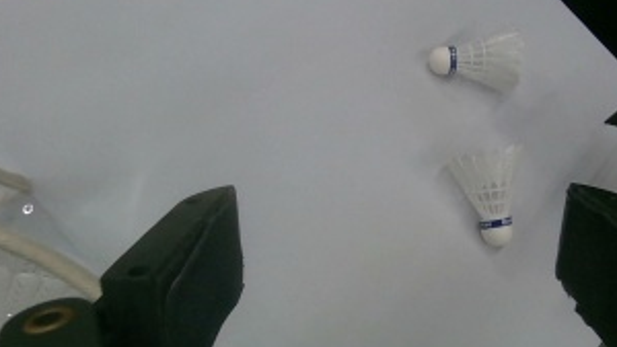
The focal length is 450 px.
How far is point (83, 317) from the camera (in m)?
0.06
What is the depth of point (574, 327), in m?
0.38
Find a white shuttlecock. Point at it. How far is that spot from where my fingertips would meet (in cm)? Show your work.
Where the fingertips would meet: pixel (394, 214), depth ~ 11.4 cm
White shuttlecock: pixel (484, 171), depth ~ 35.1 cm
Ahead = object depth - fingertip depth = 35.1 - 11.4 = 23.7 cm
Right of the fingertips ~ 9.1 cm
Down from the fingertips ~ -1.8 cm
Straight-line distance = sqrt(ahead**2 + right**2 + down**2) = sqrt(23.7**2 + 9.1**2 + (-1.8)**2) = 25.5 cm
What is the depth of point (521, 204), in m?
0.40
